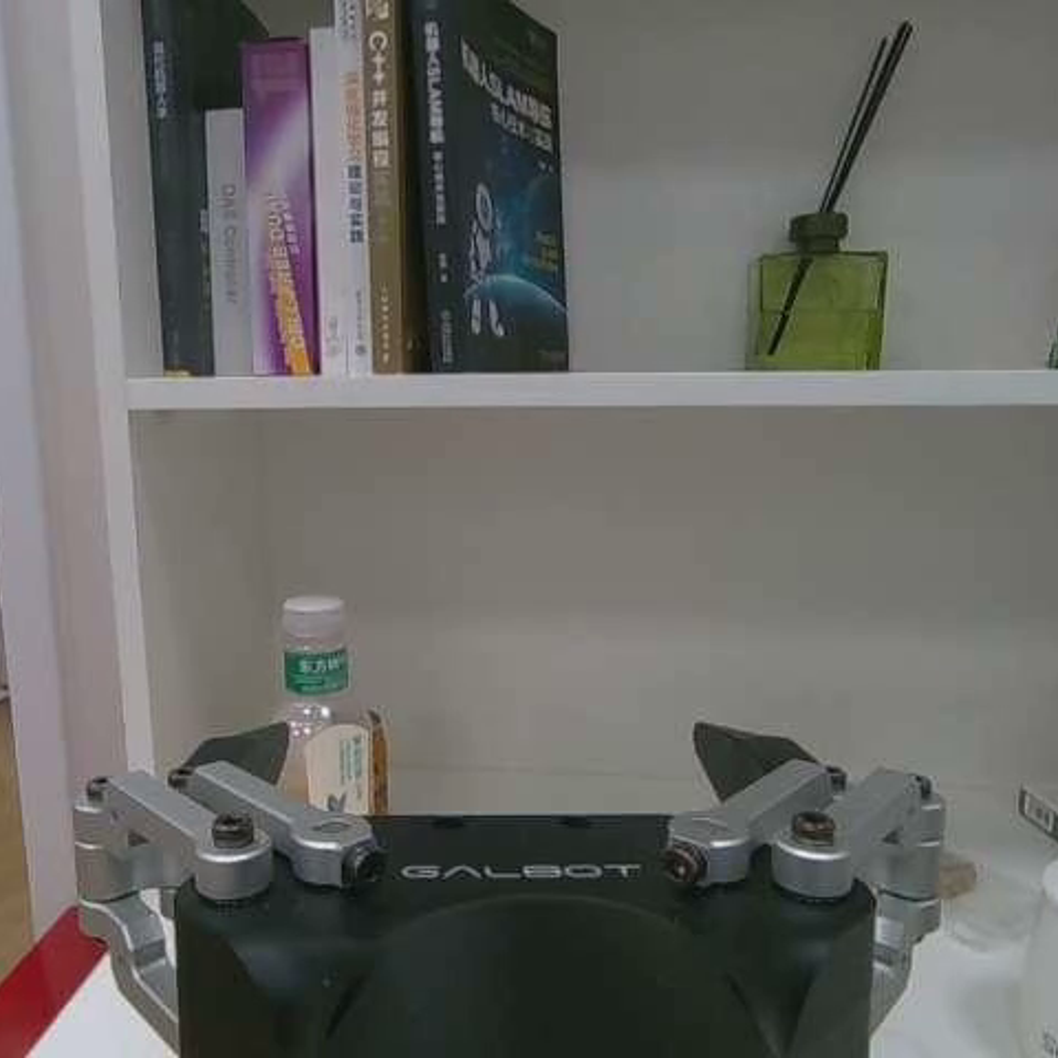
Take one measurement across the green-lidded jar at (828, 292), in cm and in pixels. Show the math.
Physical size ≈ 9.3 cm
Opposite edges: (755, 288), (884, 296)
Apparent size = √((884 - 755)² + (296 - 288)²) = 129 px
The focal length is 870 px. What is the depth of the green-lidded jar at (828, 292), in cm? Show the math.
Distance = focal length × physical size / apparent size = 870 × 9.3 / 129 = 62.7 cm
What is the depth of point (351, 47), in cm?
50.2
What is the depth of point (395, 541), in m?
0.751
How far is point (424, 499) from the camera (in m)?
0.742
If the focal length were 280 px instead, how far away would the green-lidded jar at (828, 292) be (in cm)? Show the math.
Distance = focal length × physical size / apparent size = 280 × 9.3 / 129 = 20.2 cm
